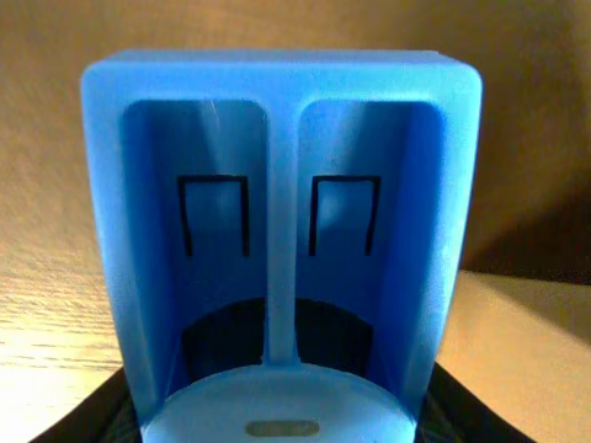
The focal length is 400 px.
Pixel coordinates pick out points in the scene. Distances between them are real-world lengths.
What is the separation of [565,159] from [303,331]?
0.578ft

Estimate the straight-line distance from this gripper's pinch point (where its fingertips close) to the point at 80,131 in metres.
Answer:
0.136

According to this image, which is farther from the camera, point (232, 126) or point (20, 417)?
point (20, 417)

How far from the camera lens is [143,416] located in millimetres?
69

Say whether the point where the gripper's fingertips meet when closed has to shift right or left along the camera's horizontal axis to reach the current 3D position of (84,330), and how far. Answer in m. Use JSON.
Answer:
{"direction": "left", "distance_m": 0.096}

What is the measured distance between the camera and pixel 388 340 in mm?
76

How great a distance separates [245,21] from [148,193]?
5.13 inches

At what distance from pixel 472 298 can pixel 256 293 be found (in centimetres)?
13.8

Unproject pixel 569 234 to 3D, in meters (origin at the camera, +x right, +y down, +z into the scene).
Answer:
(0.133, 0.006, 0.197)

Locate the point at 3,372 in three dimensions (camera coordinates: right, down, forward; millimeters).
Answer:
(-141, 73, 186)

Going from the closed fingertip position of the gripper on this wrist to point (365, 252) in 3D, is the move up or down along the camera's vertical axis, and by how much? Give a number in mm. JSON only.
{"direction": "up", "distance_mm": 28}

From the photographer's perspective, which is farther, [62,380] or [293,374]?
[62,380]

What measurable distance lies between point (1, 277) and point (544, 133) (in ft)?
0.846

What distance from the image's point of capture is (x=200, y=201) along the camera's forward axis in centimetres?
6.8

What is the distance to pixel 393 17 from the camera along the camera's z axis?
17.1cm

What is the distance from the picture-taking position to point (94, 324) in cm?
18.5

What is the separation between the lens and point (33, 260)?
17.7 centimetres

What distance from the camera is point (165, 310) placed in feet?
0.228

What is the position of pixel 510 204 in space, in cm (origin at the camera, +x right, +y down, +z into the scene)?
(10.1, -0.8, 19.1)

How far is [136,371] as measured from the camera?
6.4 cm

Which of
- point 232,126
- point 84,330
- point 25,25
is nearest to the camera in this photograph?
point 232,126

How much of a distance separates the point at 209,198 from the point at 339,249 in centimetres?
2.5

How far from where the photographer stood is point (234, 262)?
0.240 ft

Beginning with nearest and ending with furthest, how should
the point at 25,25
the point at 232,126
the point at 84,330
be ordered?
the point at 232,126
the point at 25,25
the point at 84,330

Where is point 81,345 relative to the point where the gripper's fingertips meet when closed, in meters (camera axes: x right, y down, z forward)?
(-0.098, 0.025, 0.092)

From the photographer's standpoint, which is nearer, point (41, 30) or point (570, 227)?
point (41, 30)
